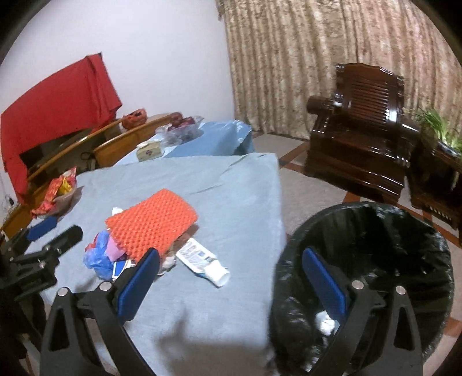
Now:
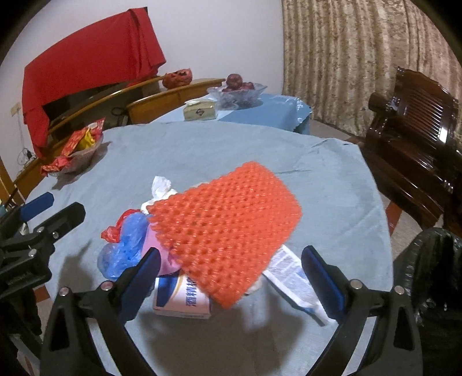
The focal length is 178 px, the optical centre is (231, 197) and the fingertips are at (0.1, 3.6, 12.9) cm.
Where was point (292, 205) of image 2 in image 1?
[186, 211]
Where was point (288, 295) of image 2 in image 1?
[190, 267]
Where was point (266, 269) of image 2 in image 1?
[178, 253]
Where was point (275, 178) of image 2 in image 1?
[177, 196]
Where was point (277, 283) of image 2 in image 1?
[185, 261]
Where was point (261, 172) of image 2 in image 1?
[166, 194]
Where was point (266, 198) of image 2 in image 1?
[167, 209]
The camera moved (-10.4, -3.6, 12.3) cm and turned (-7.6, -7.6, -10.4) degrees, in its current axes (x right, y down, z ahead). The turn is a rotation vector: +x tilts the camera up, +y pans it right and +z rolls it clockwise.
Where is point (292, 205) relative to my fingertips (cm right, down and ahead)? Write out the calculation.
Match in image 1: (186, 211)
Lens distortion: small
Without the rotation = (186, 211) rotated by (7.6, 7.6, 10.4) degrees = (211, 181)
Disparity in x = 211 - 292 = -81 px
Pixels from centre = 211 - 231 = -20 px
Depth = (focal length * move right - pixels from centre * move ahead) / disparity = (178 * (-10.4) - (-20) * 12.3) / (-81) = (-1851.2 - (-246)) / (-81) = -1605.2 / (-81) = 19.8 cm
Right of the camera: about 7.1 cm
Down from the camera: about 1.0 cm
Offset = (right, down, depth) - fingertips = (7.1, 1.0, 19.8) - (0.1, 3.6, 12.9) = (7.0, -2.6, 6.9) cm
Would the fingertips close on that exact spot? no
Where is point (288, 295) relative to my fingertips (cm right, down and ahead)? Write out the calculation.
Match in image 1: (190, 267)
Lens distortion: too large to triangulate
Estimated depth: about 15.5 cm
Right of the camera: about 5.8 cm
Down from the camera: about 10.0 cm
Offset = (right, down, depth) - fingertips = (5.8, 10.0, 15.5) - (0.1, 3.6, 12.9) = (5.7, 6.4, 2.6) cm
Would the fingertips close on that exact spot? no
